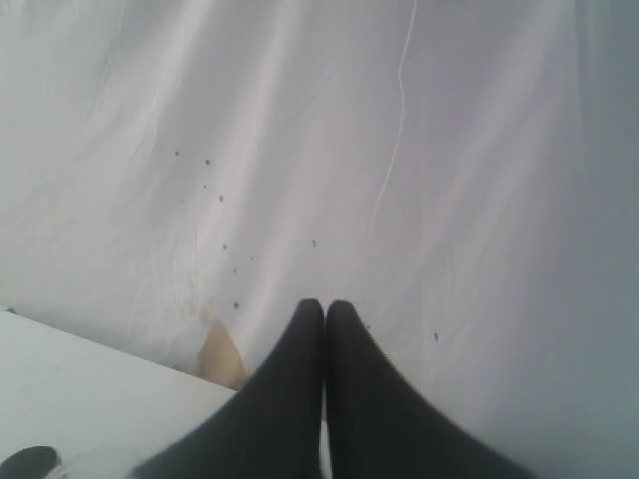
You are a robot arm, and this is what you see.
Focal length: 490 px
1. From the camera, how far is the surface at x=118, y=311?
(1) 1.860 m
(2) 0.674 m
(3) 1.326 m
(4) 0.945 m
4
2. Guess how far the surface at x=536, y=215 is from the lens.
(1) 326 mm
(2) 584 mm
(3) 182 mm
2
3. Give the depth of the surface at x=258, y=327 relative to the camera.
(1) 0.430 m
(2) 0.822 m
2
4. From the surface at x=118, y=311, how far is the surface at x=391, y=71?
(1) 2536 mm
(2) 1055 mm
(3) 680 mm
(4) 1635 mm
3
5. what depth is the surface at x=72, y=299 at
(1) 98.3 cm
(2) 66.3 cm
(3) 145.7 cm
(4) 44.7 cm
1
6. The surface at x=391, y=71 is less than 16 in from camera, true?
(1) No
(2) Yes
1
